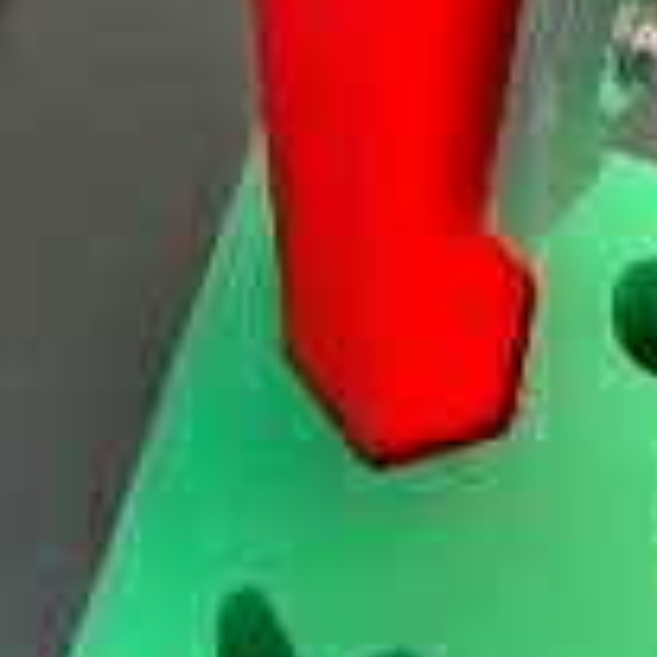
(1) The spot at (436, 322) — depth? Answer in centimeters.
Solution: about 16.2 cm
(2) I want to know how far the spot at (181, 15) is from the camera. Answer in centimeters.
Solution: about 31.2 cm
(3) Which object, the spot at (545, 264) or the spot at (156, 181), has more distance to the camera?
Solution: the spot at (156, 181)
(4) Find the distance between the spot at (526, 405) and the camera. Answer in centimeters.
Solution: about 19.9 cm
(5) Compare the spot at (475, 309) with the spot at (277, 22): which one is closer to the camera?
Solution: the spot at (277, 22)
(6) How far is the spot at (475, 309) from the spot at (436, 322)? Answer in centimeters.
Solution: about 0.7 cm
